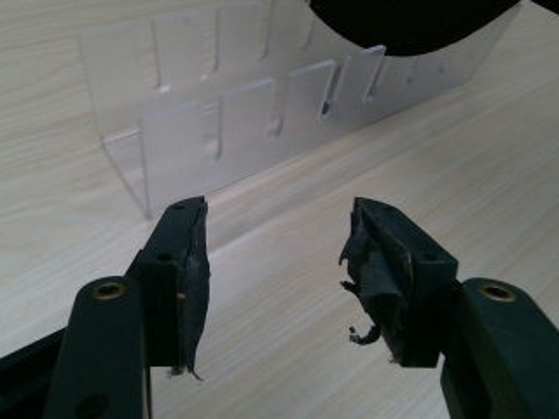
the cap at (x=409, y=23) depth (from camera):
21.5 centimeters
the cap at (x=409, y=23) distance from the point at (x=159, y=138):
15.3 centimeters
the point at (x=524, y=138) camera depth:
31.4 centimeters
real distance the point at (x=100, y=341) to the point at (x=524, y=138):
34.8 centimeters
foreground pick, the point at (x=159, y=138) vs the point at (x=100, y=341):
the point at (x=100, y=341)
